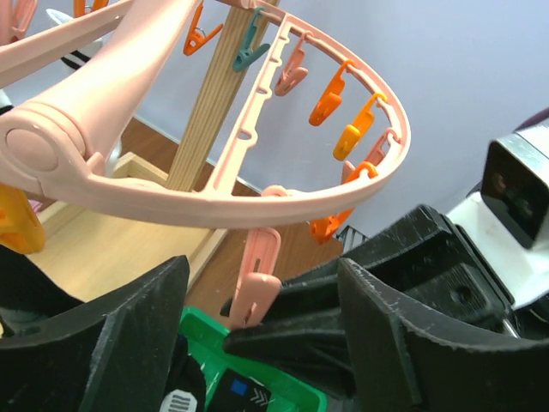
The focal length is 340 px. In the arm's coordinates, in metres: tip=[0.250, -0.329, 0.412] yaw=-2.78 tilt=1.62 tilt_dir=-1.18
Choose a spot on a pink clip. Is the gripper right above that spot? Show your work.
Pink clip: pixel (294, 73)
Where the gripper would land: (257, 270)
Error right in the image ≈ 0.039 m
Error up in the image ≈ 0.290 m
Image right, in the arm's axes = (cos(yaw), sin(yaw)) = (cos(-2.78), sin(-2.78)) = (-0.935, -0.354)
Image up, in the arm's axes = (-sin(yaw), cos(yaw)) = (0.354, -0.935)
Move = error right × image right + error up × image up = 0.039 × (-0.935, -0.354) + 0.290 × (0.354, -0.935) = (0.066, -0.285) m
Target = tip + move = (0.250, -0.329) + (0.066, -0.285) = (0.316, -0.614) m
Distance to move = √(0.066² + (-0.285)²) = 0.293 m
Lined up (within 0.02 m)? 0.293 ≥ 0.02, so no
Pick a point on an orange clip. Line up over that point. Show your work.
Orange clip: pixel (330, 99)
Where the gripper would land: (257, 270)
Error right in the image ≈ 0.068 m
Error up in the image ≈ 0.223 m
Image right, in the arm's axes = (cos(yaw), sin(yaw)) = (cos(-2.78), sin(-2.78)) = (-0.935, -0.354)
Image up, in the arm's axes = (-sin(yaw), cos(yaw)) = (0.354, -0.935)
Move = error right × image right + error up × image up = 0.068 × (-0.935, -0.354) + 0.223 × (0.354, -0.935) = (0.015, -0.233) m
Target = tip + move = (0.250, -0.329) + (0.015, -0.233) = (0.265, -0.562) m
Distance to move = √(0.015² + (-0.233)²) = 0.233 m
Lined up to begin with (within 0.02 m)? 0.233 ≥ 0.02, so no
